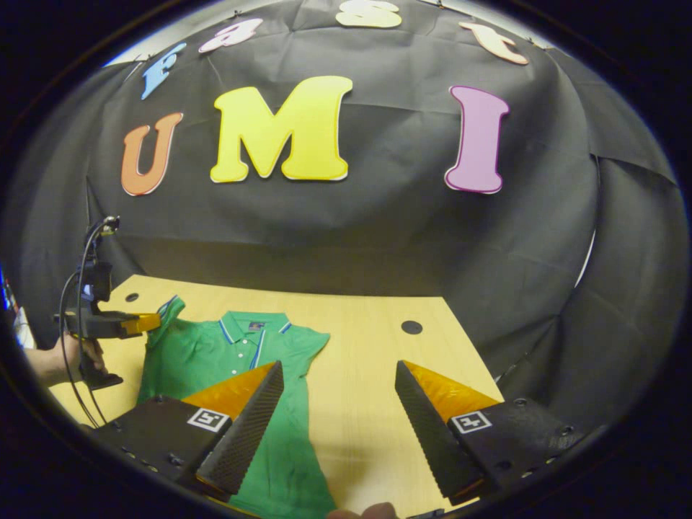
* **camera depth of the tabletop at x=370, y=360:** 41.9 centimeters.
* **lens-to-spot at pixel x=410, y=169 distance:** 45.0 centimeters.
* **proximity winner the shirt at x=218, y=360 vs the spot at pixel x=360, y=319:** The shirt at x=218, y=360.
